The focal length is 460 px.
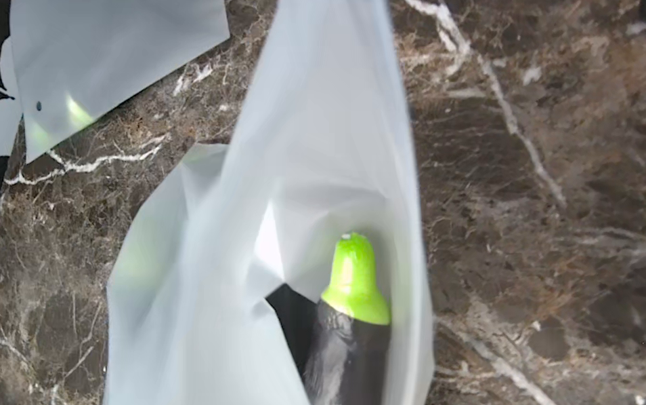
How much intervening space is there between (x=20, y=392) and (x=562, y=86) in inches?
19.00

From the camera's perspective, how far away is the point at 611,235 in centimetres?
17.7

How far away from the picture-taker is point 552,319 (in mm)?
180

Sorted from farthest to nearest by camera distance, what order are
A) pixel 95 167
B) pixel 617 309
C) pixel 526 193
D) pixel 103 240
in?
pixel 95 167 > pixel 103 240 > pixel 526 193 > pixel 617 309

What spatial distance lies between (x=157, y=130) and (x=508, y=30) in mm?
275

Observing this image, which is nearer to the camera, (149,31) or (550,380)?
(550,380)

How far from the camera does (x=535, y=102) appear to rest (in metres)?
0.215

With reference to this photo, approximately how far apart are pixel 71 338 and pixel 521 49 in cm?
38.9

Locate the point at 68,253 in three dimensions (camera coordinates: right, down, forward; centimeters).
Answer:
(-22.3, 4.6, 42.7)

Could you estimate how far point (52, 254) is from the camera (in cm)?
44.5

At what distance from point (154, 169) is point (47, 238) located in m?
0.160

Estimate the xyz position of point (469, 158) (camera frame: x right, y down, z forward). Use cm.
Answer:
(7.3, -1.9, 22.6)

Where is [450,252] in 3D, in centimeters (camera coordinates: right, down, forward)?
(6.3, 2.3, 21.7)

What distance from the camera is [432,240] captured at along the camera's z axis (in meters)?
0.224

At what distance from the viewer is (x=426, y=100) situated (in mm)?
250

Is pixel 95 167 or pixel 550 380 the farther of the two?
pixel 95 167

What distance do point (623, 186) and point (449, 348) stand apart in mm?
97

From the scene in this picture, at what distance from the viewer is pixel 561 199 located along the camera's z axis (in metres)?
0.194

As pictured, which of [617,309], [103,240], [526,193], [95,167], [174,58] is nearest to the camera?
[617,309]

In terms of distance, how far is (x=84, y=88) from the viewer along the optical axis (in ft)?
1.322

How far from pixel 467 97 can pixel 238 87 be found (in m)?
0.174

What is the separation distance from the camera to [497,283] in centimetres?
19.9

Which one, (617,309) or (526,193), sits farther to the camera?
(526,193)
